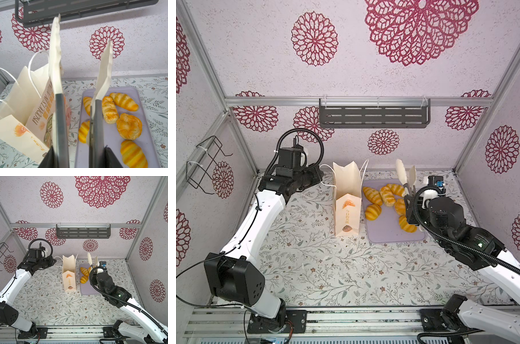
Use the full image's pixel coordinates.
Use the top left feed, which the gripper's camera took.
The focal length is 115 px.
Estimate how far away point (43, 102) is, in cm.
28.3
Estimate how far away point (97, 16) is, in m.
0.487
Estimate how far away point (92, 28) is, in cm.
52.3
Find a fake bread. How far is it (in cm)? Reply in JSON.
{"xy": [129, 126], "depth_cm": 40.2}
